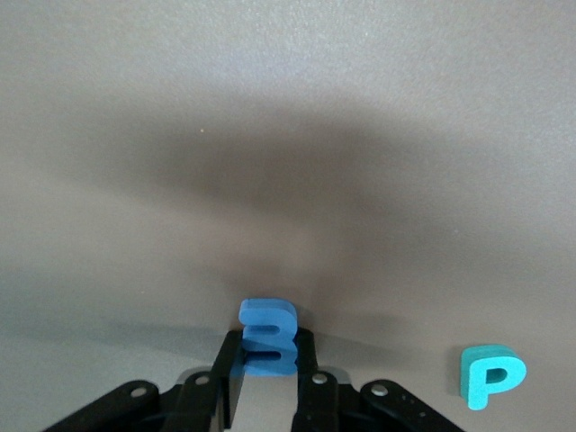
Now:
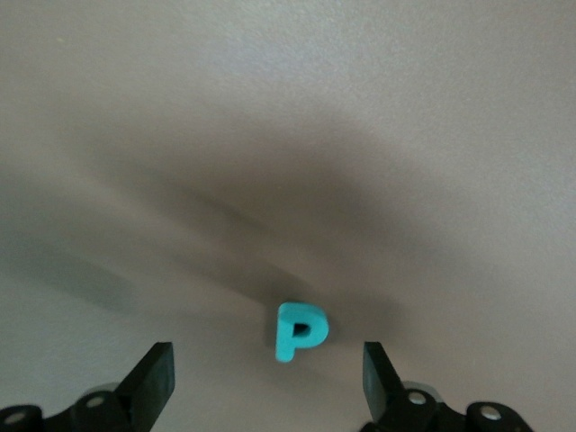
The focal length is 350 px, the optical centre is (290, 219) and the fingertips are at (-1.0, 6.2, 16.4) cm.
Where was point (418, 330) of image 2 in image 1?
out of view
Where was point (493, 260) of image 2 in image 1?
out of view
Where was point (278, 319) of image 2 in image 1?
[466, 367]
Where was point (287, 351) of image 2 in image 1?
[480, 398]
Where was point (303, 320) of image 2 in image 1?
[497, 364]
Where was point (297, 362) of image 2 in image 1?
[492, 408]
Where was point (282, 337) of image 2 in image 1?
[474, 385]
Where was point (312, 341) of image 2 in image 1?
[508, 384]
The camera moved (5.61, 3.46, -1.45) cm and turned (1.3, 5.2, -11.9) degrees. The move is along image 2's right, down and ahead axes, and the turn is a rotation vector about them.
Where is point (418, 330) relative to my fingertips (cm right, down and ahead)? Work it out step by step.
Same point in image 1: out of view, so can't triangulate
Depth by eye ≈ 18.5 cm
Right of the camera = (x − centre x) × depth ÷ focal length = (418 − 290) × 18.5 ÷ 350 = 6.8 cm
Down from the camera = (y − centre y) × depth ÷ focal length = (330 − 219) × 18.5 ÷ 350 = 5.9 cm
Offset = (right, down, depth) − fingertips = (6.8, 5.9, 18.5) − (-1.0, 6.2, 16.4) = (7.8, -0.3, 2.1) cm
Would the fingertips close on that exact spot? no
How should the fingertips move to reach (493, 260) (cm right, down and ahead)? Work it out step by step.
Same point in image 1: out of view, so can't triangulate
Depth by eye ≈ 17.1 cm
Right of the camera = (x − centre x) × depth ÷ focal length = (493 − 290) × 17.1 ÷ 350 = 9.9 cm
Down from the camera = (y − centre y) × depth ÷ focal length = (260 − 219) × 17.1 ÷ 350 = 2.0 cm
Offset = (right, down, depth) − fingertips = (9.9, 2.0, 17.1) − (-1.0, 6.2, 16.4) = (10.9, -4.2, 0.7) cm
Would the fingertips close on that exact spot? no
